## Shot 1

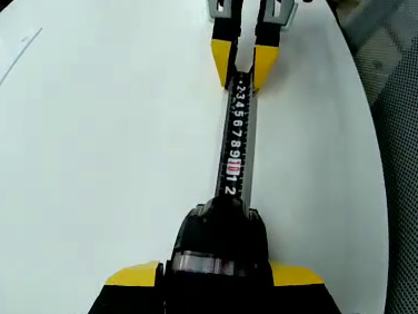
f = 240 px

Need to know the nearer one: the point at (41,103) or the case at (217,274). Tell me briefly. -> The case at (217,274) is closest.
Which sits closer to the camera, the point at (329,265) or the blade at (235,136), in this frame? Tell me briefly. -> The nearer one is the point at (329,265).
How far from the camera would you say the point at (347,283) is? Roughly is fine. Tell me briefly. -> 15 cm or so.
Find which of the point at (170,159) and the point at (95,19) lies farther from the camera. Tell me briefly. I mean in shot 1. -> The point at (95,19) lies farther out.
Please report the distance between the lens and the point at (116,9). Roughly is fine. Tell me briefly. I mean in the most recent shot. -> I'd estimate 34 cm.
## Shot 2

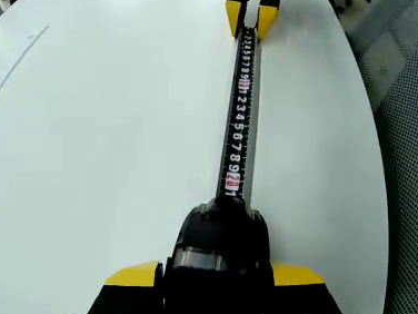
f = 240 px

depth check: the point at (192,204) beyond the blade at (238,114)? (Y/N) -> N.
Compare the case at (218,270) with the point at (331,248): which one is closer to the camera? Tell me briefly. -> The case at (218,270) sits closer.
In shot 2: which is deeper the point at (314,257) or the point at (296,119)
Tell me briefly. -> The more distant is the point at (296,119).
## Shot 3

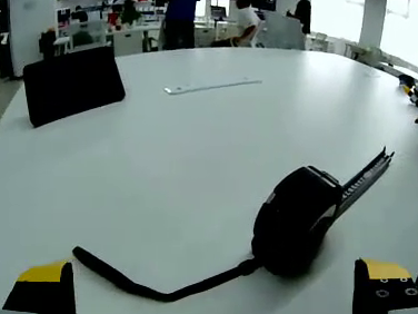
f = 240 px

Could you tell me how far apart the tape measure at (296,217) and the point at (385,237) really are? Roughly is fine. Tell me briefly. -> roughly 16 cm
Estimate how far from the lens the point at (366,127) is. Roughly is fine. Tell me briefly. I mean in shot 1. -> About 20 cm.
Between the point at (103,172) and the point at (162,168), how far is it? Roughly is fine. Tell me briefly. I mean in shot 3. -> About 8 cm apart.
